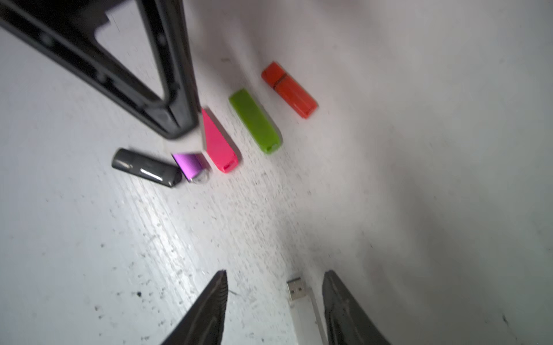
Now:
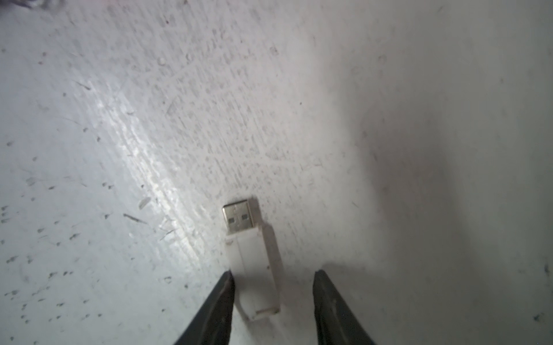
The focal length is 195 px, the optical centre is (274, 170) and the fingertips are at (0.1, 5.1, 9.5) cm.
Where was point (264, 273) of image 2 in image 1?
[313, 327]
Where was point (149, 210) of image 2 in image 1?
[243, 287]
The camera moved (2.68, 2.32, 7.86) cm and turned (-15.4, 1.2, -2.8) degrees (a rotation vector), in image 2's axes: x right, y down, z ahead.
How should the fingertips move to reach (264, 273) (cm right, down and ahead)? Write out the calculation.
In image 1: (313, 327)
Lens distortion: small
Corrected for the turn = (313, 327) rotated by (15.4, -1.2, 2.8) degrees = (298, 255)
Disparity in x = 298 − 264 = 34 px
Pixels from centre = 298 − 274 = 24 px
Depth = (focal length × move right − pixels from centre × move ahead) / disparity = (195 × 2.68 − 24 × 7.86) / 34 = (522.6 − 188.64) / 34 = 333.96 / 34 = 9.8 cm
Right of the camera ≈ -0.5 cm
Down from the camera ≈ 4.8 cm
Offset = (right, down, depth) − fingertips = (-0.5, 4.8, 9.8) − (0.1, 5.1, 9.5) = (-0.6, -0.3, 0.3) cm
Between the fingers? yes
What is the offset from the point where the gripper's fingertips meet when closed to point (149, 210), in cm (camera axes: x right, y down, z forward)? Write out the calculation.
In image 1: (243, 287)
Lens distortion: small
Corrected for the turn = (243, 287) rotated by (15.4, -1.2, 2.8) degrees = (239, 223)
Disparity in x = 239 − 149 = 90 px
Pixels from centre = 239 − 274 = -35 px
Depth = (focal length × move right − pixels from centre × move ahead) / disparity = (195 × 2.68 − (-35) × 7.86) / 90 = (522.6 − (-275.1)) / 90 = 797.7 / 90 = 8.9 cm
Right of the camera = (x − centre x) × depth / focal length = (149 − 274) × 8.9 / 195 = -5.7 cm
Down from the camera = (y − centre y) × depth / focal length = (210 − 170) × 8.9 / 195 = 1.8 cm
Offset = (right, down, depth) − fingertips = (-5.7, 1.8, 8.9) − (0.1, 5.1, 9.5) = (-5.8, -3.3, -0.6) cm
Between the fingers? no
